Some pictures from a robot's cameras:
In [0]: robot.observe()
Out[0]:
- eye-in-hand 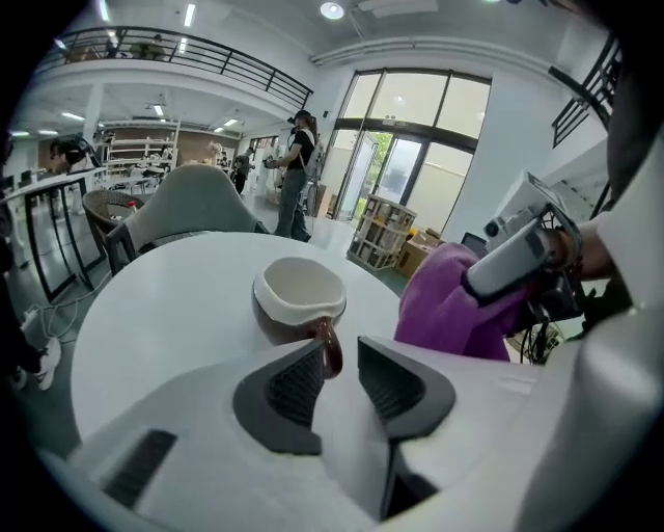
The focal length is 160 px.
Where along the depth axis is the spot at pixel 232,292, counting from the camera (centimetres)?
Approximately 21.7 cm
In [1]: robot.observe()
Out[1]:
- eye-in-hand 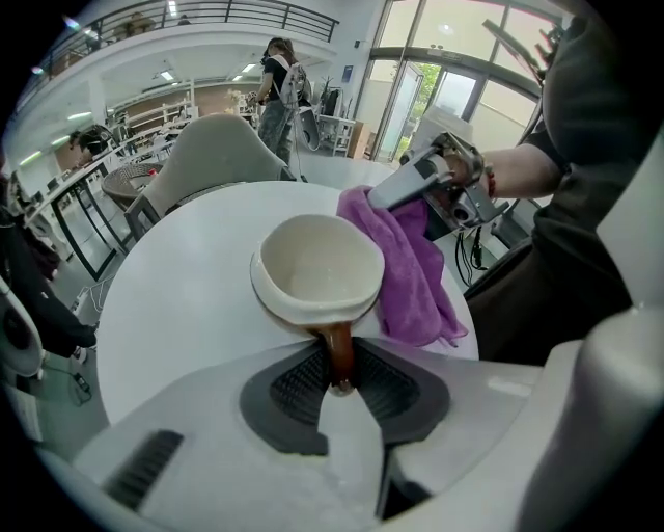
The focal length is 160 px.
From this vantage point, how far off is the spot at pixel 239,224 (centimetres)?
Approximately 20.0 cm
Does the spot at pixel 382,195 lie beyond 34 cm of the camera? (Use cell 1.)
No
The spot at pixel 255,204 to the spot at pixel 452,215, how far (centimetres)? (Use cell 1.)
Approximately 29.0 cm
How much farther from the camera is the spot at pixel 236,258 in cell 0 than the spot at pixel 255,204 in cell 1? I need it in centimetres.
4.9 cm
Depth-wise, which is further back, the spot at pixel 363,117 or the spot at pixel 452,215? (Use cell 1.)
The spot at pixel 363,117
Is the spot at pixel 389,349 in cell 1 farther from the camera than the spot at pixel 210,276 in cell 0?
No
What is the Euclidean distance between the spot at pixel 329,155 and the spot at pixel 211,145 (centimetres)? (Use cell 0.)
Approximately 336.4 cm
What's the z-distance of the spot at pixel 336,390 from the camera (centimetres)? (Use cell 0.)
Approximately 15.5 cm
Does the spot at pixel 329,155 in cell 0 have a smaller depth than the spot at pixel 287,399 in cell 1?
No
